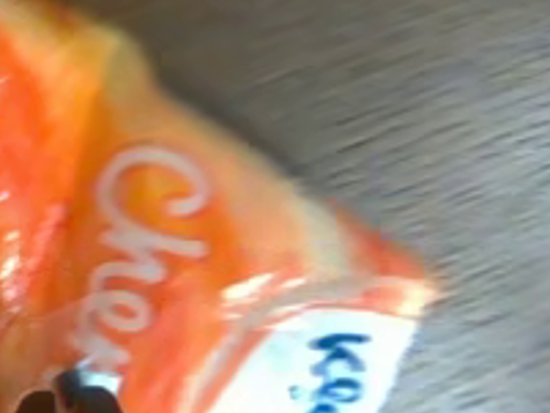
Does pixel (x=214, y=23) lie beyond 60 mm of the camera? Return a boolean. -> true
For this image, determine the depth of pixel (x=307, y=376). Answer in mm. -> 109 mm
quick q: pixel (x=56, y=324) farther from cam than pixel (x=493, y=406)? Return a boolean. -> false
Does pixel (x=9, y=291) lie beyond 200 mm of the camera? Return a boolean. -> false
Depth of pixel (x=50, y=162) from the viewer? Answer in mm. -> 96 mm
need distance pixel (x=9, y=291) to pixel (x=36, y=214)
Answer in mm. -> 9 mm
